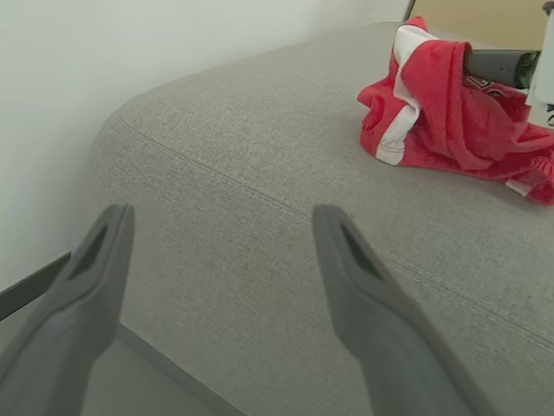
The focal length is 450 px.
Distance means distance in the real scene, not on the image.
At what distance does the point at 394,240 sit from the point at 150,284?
0.223 metres

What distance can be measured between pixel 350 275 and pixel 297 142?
31.7 centimetres

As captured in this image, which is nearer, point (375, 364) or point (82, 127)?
point (375, 364)

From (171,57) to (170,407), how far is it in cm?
44.6

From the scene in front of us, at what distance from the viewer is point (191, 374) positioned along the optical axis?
443 millimetres

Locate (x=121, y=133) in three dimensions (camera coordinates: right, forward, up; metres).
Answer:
(-0.147, 0.415, 0.070)

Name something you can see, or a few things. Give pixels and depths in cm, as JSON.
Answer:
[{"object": "grey seat", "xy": [287, 204], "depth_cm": 36.0}]

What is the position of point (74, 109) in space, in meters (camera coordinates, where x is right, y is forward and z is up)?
(-0.237, 0.503, 0.114)

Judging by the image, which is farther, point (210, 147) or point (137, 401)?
point (137, 401)

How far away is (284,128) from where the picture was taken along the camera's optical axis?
411 mm

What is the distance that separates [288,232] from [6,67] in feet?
1.024

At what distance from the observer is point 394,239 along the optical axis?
0.344 meters

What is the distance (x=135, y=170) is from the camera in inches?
15.82

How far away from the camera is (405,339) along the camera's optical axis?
7.6 centimetres

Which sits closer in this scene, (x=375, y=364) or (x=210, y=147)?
(x=375, y=364)

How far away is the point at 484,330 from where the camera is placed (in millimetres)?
319

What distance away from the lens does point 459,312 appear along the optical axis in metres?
0.323

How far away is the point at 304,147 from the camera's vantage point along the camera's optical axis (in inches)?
15.47
